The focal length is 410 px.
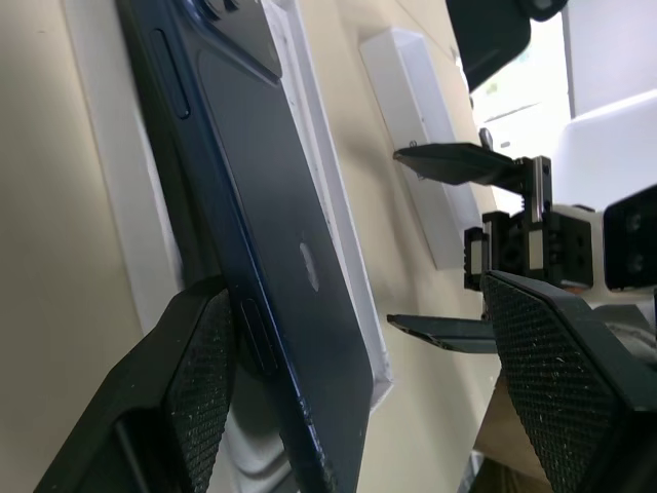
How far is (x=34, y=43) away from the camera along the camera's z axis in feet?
0.319

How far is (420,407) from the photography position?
0.240m

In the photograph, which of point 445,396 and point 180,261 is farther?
point 445,396

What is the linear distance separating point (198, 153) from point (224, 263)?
0.97 inches

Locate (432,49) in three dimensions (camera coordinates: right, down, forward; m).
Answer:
(0.125, -0.242, 0.487)

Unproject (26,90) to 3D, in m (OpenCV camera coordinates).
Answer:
(-0.071, -0.037, 0.094)

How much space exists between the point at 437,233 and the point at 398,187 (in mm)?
55

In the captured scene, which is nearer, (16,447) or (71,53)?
(16,447)

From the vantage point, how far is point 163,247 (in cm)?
9.9

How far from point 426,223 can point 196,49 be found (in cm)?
24.9

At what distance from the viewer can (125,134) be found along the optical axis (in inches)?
3.98

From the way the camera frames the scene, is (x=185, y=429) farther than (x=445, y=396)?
No

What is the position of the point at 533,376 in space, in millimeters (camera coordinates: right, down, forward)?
(40, 25, 78)

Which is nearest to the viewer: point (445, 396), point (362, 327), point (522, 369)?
point (522, 369)

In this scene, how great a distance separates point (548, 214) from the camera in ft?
0.626

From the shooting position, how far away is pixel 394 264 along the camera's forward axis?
0.840 ft

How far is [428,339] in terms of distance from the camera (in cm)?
17.6

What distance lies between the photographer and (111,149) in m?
0.103

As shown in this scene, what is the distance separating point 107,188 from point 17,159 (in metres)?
0.019

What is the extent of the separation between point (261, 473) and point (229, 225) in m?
0.070

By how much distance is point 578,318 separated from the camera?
0.070 meters

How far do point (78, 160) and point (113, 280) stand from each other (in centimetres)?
3.1

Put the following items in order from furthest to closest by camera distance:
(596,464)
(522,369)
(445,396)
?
(445,396)
(522,369)
(596,464)
